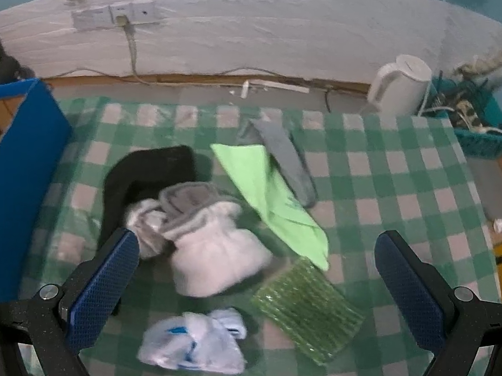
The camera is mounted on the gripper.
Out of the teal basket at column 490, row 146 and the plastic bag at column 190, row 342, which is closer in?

That would be the plastic bag.

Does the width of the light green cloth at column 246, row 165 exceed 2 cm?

yes

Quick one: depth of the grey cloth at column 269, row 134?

Its depth is about 34.7 cm.

